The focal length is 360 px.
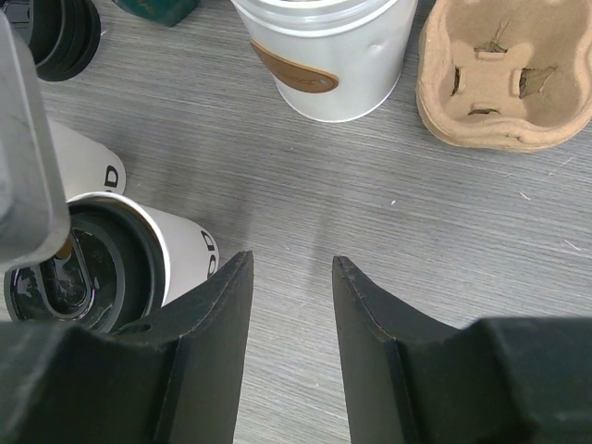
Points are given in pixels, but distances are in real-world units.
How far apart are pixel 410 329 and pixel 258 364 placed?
0.250m

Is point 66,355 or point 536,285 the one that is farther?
point 536,285

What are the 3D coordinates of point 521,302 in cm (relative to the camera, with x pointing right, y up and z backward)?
(16.6, -5.9, -26.5)

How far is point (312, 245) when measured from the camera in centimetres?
29.3

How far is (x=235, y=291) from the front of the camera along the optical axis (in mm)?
108

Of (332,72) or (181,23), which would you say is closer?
(332,72)

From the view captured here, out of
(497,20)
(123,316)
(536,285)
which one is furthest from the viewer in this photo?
(536,285)

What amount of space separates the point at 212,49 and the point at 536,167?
280 mm

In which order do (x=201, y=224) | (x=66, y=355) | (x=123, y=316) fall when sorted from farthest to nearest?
(x=201, y=224), (x=123, y=316), (x=66, y=355)

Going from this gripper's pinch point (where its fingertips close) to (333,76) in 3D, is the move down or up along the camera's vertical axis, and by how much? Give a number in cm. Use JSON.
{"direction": "up", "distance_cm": 10.0}

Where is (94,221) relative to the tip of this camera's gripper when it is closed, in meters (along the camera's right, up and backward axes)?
(-0.102, 0.018, -0.037)

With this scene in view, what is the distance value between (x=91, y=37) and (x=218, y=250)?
227mm

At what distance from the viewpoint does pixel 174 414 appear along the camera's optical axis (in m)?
0.063

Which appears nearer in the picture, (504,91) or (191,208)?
(504,91)

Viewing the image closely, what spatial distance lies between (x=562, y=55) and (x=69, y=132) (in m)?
0.338

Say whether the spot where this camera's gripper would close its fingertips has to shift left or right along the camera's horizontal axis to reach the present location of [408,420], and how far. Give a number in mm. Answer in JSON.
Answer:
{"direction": "right", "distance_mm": 21}

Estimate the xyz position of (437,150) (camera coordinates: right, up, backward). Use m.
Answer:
(0.108, 0.055, -0.280)

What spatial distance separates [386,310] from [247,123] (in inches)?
9.86

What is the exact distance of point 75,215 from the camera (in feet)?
0.624

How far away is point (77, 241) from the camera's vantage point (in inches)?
7.20

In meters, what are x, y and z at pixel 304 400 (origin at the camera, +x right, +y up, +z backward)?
(0.006, -0.144, -0.291)

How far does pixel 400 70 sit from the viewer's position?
0.275 meters

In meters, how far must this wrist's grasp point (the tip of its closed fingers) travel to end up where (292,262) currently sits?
0.147

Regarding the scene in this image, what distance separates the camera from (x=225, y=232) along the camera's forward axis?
1.006 feet

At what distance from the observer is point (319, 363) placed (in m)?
0.289

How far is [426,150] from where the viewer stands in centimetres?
28.1

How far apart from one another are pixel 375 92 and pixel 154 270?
0.612 ft
